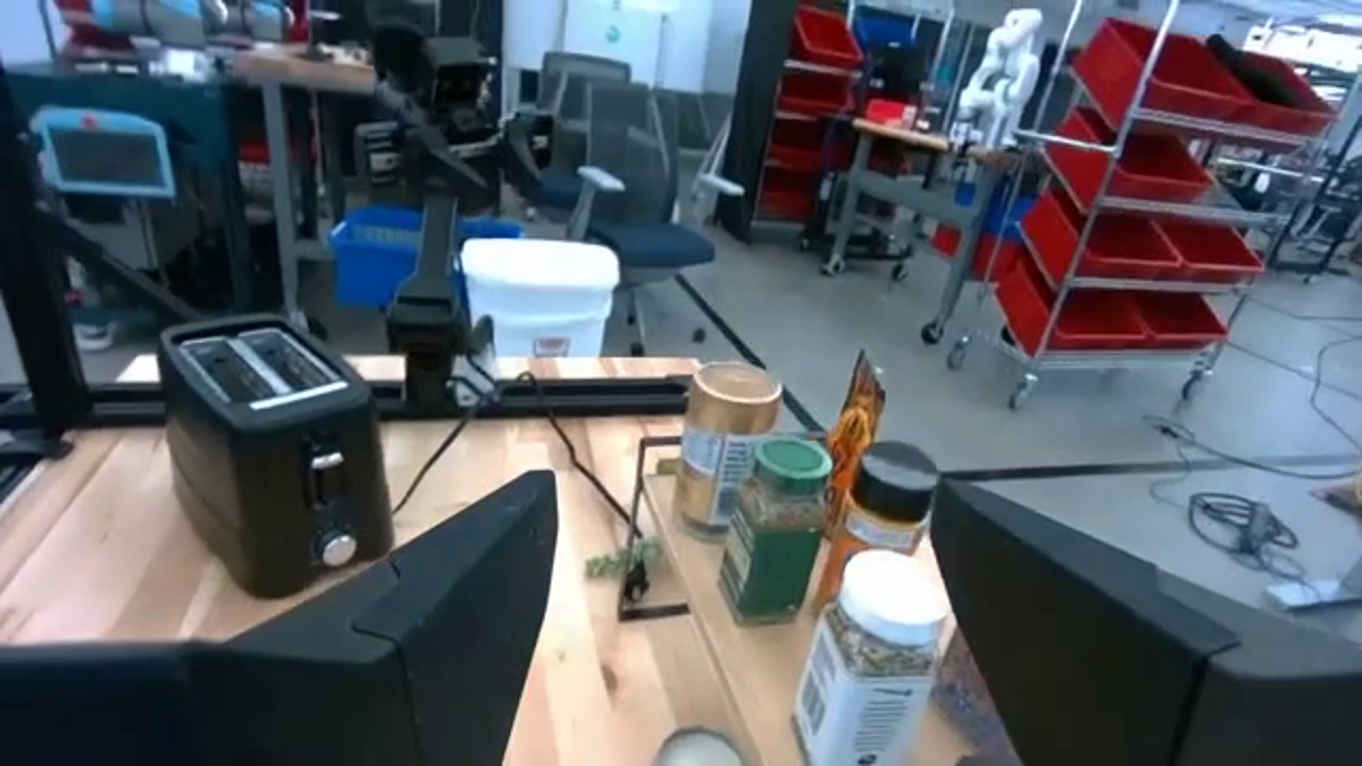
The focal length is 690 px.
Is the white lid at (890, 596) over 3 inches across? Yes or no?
no
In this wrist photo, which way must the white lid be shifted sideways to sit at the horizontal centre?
left
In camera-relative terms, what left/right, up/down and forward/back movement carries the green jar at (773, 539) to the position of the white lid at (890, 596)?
1.5 inches right, 0.2 inches down, 3.5 inches back
